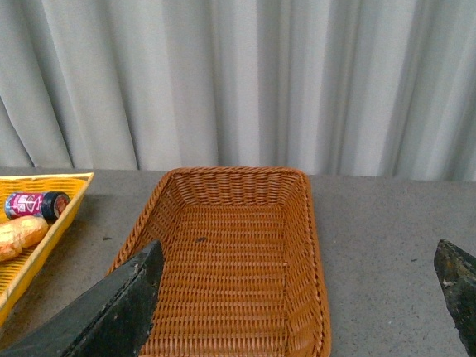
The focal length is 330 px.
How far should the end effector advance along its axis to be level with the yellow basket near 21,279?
20.3 cm.
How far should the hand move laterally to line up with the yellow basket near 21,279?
Around 30.6 cm to the left.
